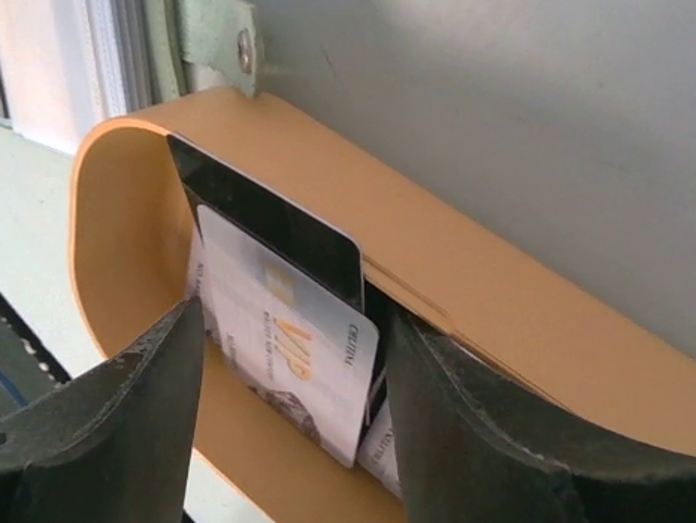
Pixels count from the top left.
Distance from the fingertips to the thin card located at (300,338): 1.8 centimeters.
